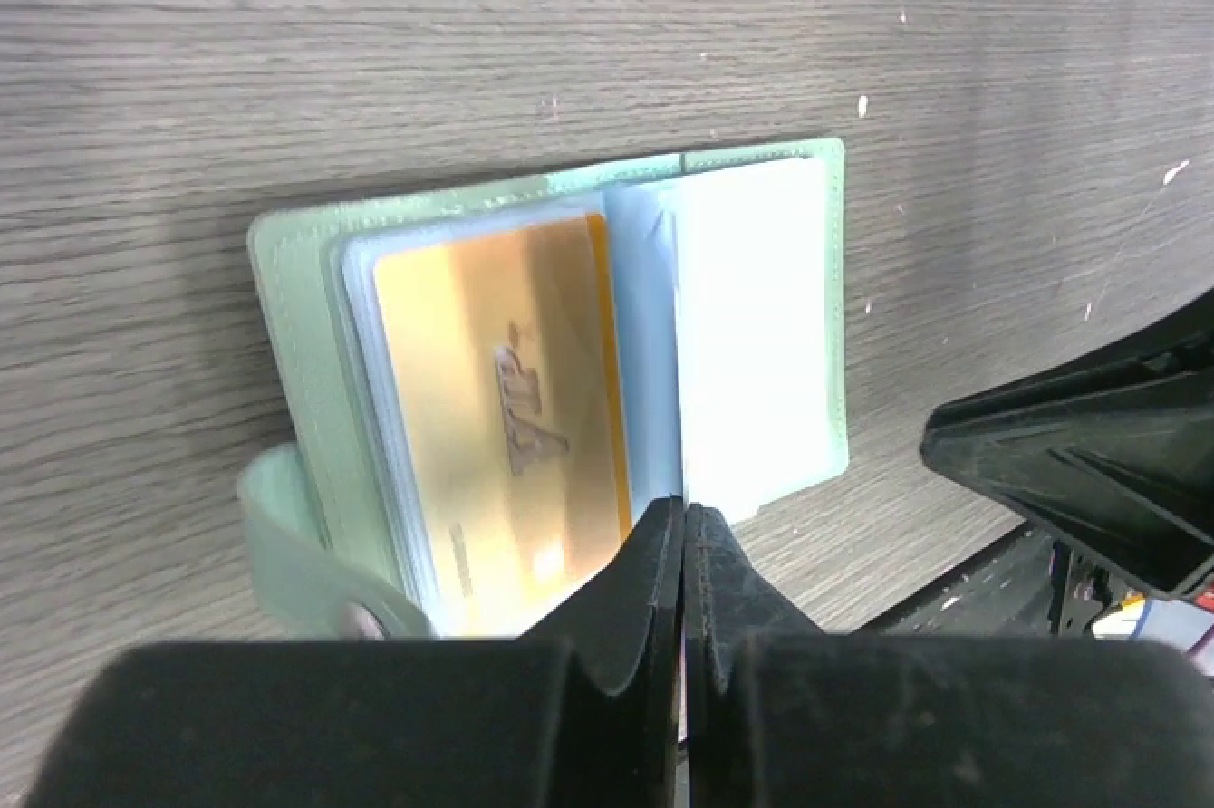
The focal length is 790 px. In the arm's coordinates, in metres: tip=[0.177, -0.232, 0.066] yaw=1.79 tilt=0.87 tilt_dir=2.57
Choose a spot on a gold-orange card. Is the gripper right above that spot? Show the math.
Gold-orange card: at (495, 419)
Going straight down, the gripper lands at: (567, 461)
Error right in the image ~ -0.017 m
Error up in the image ~ 0.013 m
Image right, in the arm's axes = (cos(yaw), sin(yaw)) = (cos(1.79), sin(1.79)) = (-0.217, 0.976)
Image up, in the arm's axes = (-sin(yaw), cos(yaw)) = (-0.976, -0.217)
Move = error right * image right + error up * image up = -0.017 * (-0.217, 0.976) + 0.013 * (-0.976, -0.217) = (-0.009, -0.019) m
New position = tip + move = (0.177, -0.232) + (-0.009, -0.019) = (0.168, -0.251) m
Length of the move = sqrt((-0.009)**2 + (-0.019)**2) = 0.021 m
Lined up (within 0.02 m)? 0.021 >= 0.02, so no
